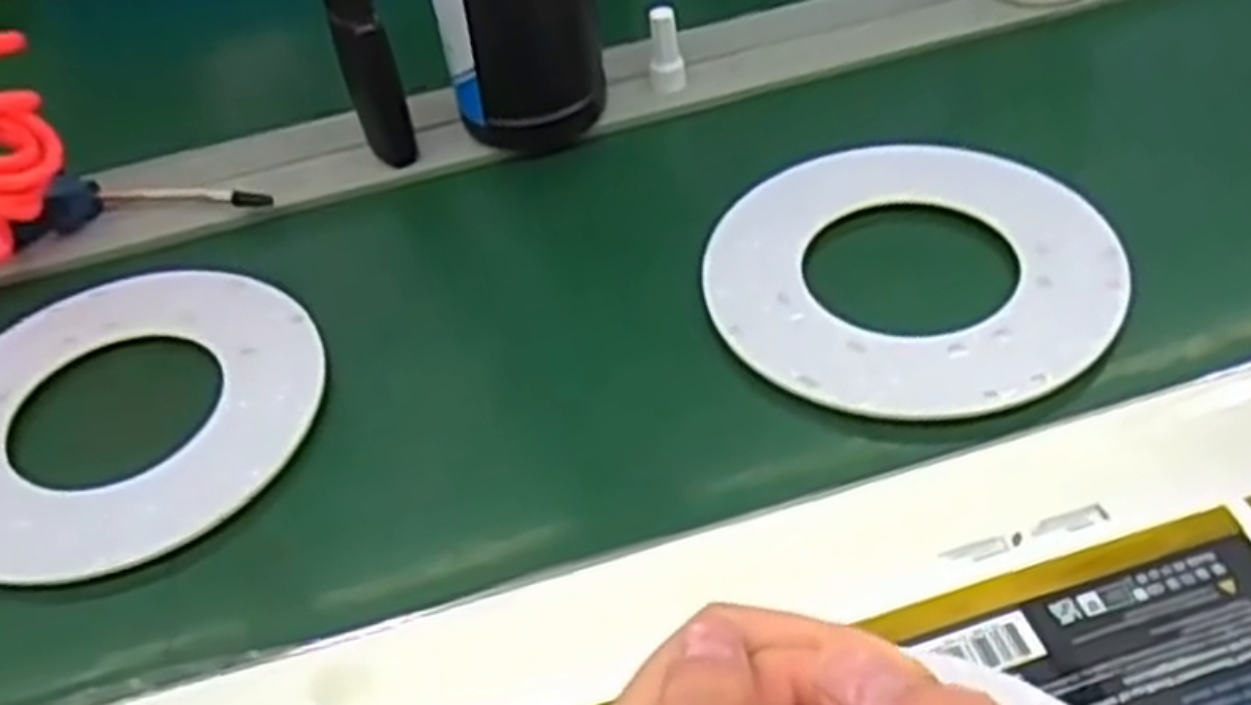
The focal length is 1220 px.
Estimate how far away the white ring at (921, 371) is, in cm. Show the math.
Endpoints: (701, 282), (1131, 282)
Actual span ≈ 20.4 cm
Span in the image = 1131 - 701 = 430 px
Distance from the camera = focal length × actual span / span in the image = 1220 × 20.4 / 430 = 57.9 cm
